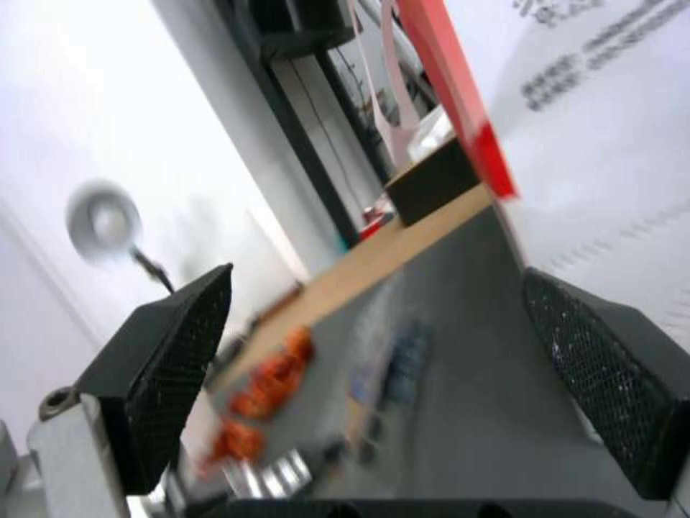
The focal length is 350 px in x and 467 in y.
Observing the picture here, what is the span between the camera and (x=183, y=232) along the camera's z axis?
102.2 cm

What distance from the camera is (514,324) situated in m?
0.327

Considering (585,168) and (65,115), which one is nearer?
(585,168)

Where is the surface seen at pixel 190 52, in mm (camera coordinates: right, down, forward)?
(-382, -378, 842)

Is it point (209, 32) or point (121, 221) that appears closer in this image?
point (121, 221)

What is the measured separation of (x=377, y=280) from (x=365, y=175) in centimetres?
73.8

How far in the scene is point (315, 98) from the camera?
1220 mm

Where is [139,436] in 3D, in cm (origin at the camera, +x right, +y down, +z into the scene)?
(-4.2, 2.7, 6.9)

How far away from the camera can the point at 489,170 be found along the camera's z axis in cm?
16.5

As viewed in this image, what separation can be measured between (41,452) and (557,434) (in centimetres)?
26.3

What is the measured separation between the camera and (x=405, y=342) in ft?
1.382

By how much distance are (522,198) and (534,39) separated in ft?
0.169

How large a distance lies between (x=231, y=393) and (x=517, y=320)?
0.610 m

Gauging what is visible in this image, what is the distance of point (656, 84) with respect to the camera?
0.131 m

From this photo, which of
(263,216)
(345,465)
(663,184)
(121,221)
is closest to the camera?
(663,184)

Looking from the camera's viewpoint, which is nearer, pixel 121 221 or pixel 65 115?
pixel 121 221

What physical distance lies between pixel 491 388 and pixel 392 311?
0.230 meters

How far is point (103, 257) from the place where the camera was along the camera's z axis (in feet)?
2.359

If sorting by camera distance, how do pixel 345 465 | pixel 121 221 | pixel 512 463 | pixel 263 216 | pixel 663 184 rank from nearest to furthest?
pixel 663 184 → pixel 512 463 → pixel 345 465 → pixel 121 221 → pixel 263 216

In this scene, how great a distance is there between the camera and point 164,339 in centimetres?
8.0

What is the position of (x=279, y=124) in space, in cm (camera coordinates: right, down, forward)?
(-18.3, -27.7, 95.4)

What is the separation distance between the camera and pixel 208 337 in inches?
3.98

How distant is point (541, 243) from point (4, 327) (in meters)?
1.534
